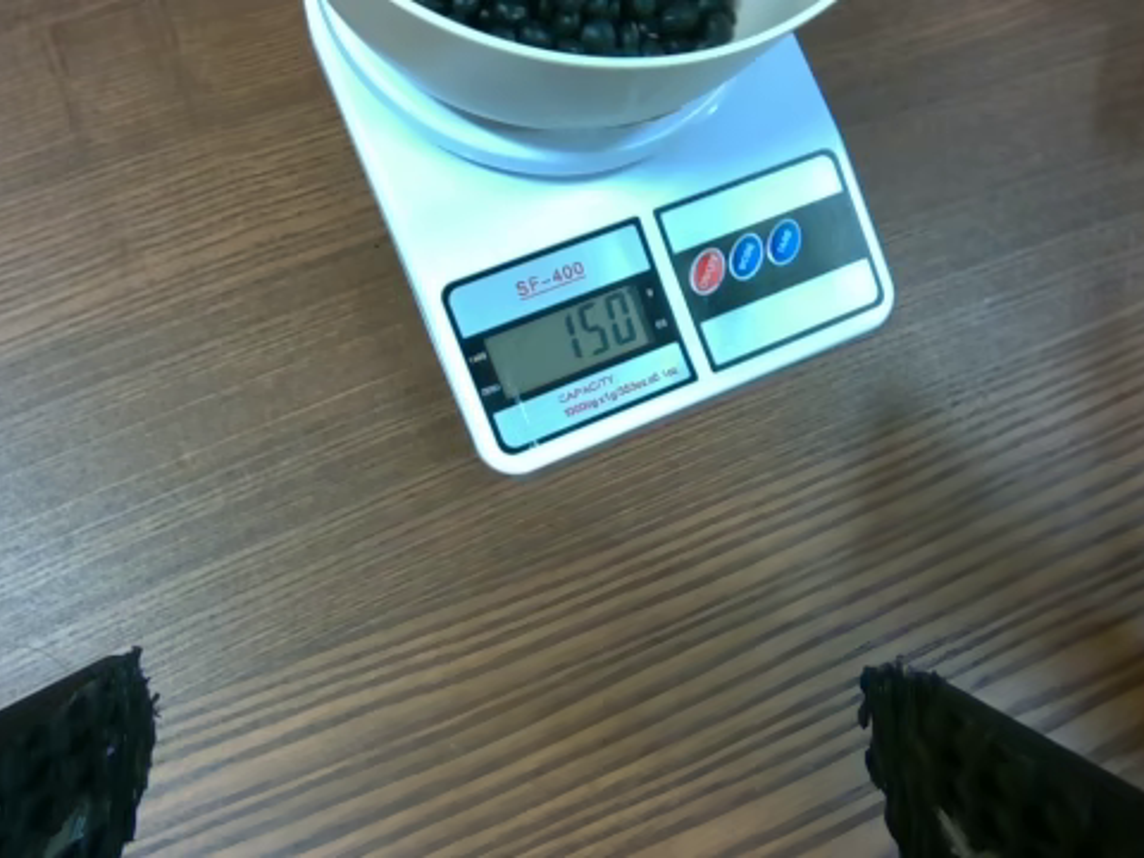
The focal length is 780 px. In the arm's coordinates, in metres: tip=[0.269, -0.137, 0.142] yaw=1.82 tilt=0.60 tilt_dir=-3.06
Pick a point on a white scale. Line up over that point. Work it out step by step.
White scale: pixel (647, 260)
Going straight down, the gripper lands at: (471, 600)
Gap right in the image ~ 0.053 m
Gap up in the image ~ 0.106 m
Image right, in the arm's axes = (cos(yaw), sin(yaw)) = (cos(1.82), sin(1.82)) = (-0.247, 0.969)
Image up, in the arm's axes = (-sin(yaw), cos(yaw)) = (-0.969, -0.247)
Move = gap right * image right + gap up * image up = 0.053 * (-0.247, 0.969) + 0.106 * (-0.969, -0.247) = (-0.116, 0.025) m
New position = tip + move = (0.269, -0.137) + (-0.116, 0.025) = (0.153, -0.112) m
Distance to move = sqrt((-0.116)**2 + 0.025**2) = 0.119 m
Lined up before the move (within 0.02 m)? 0.119 >= 0.02, so no
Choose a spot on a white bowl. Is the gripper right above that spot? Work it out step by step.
White bowl: pixel (530, 86)
Going straight down, the gripper lands at: (471, 600)
Gap right in the image ~ 0.008 m
Gap up in the image ~ 0.120 m
Image right, in the arm's axes = (cos(yaw), sin(yaw)) = (cos(1.82), sin(1.82)) = (-0.247, 0.969)
Image up, in the arm's axes = (-sin(yaw), cos(yaw)) = (-0.969, -0.247)
Move = gap right * image right + gap up * image up = 0.008 * (-0.247, 0.969) + 0.120 * (-0.969, -0.247) = (-0.118, -0.022) m
New position = tip + move = (0.269, -0.137) + (-0.118, -0.022) = (0.151, -0.159) m
Distance to move = sqrt((-0.118)**2 + (-0.022)**2) = 0.120 m
Lined up (within 0.02 m)? 0.120 >= 0.02, so no
